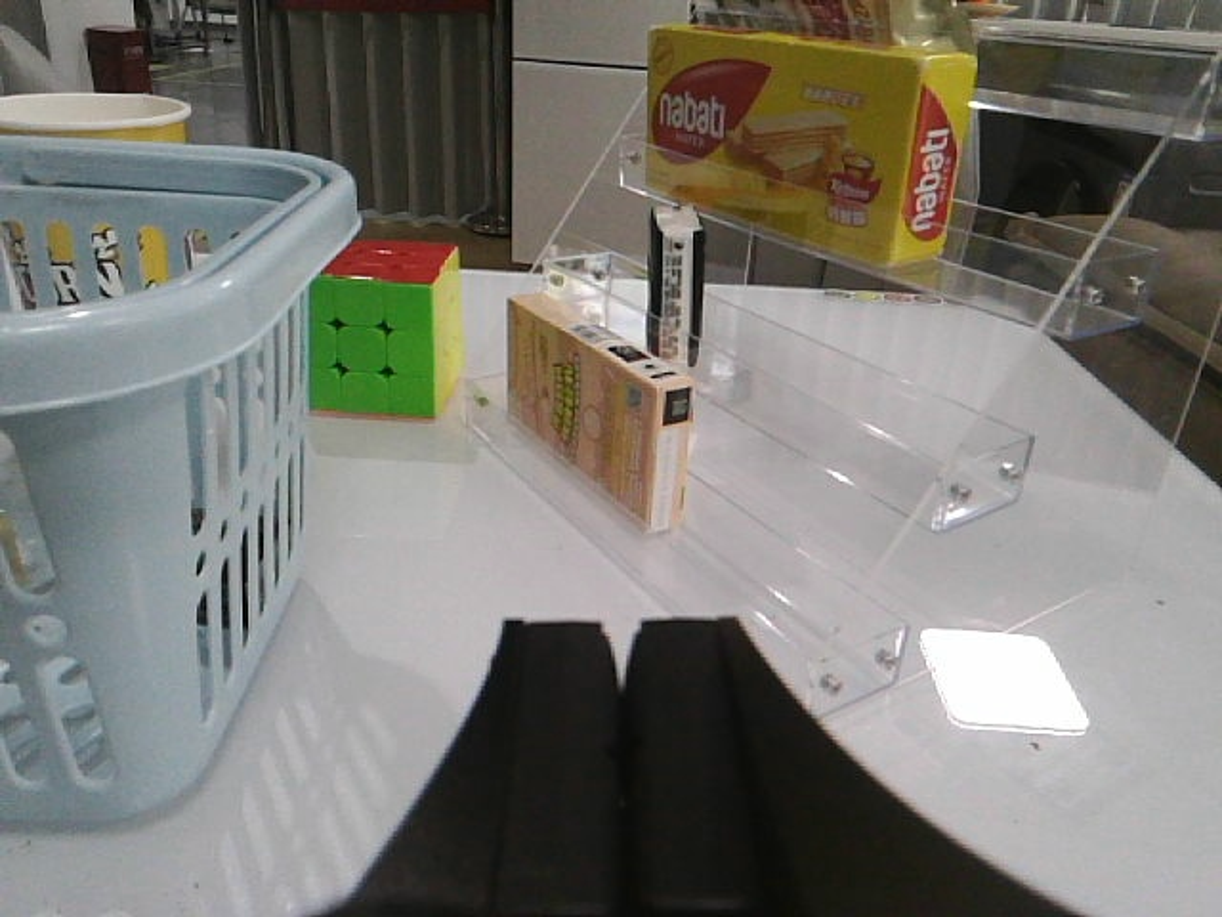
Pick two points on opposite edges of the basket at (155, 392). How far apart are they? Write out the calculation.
Actual span ≈ 25.2 cm
Opposite edges: (178, 146), (178, 793)
Apparent span = 793 - 146 = 647 px
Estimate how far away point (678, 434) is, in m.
0.462
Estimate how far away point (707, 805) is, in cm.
8.3
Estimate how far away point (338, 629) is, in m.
0.408
